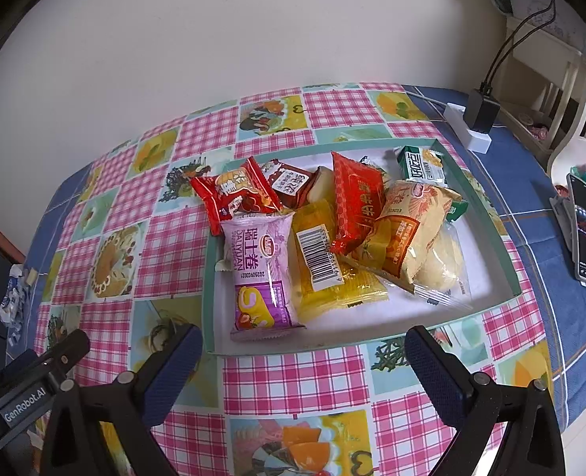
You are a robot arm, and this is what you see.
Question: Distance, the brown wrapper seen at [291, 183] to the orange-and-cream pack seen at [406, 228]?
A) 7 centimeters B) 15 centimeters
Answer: B

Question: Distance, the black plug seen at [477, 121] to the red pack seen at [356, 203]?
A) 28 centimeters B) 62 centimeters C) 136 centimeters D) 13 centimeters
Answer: A

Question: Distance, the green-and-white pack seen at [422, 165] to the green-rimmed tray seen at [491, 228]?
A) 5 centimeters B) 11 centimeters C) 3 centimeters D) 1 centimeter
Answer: B

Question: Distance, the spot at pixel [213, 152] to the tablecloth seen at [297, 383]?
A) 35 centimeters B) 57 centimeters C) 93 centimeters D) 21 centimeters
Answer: A

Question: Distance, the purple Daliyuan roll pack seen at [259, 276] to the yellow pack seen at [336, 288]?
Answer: 6 centimeters

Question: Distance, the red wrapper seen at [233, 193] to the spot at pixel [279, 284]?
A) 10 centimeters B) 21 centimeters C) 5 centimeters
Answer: A

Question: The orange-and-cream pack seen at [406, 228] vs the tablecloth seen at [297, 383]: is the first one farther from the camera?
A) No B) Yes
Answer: A

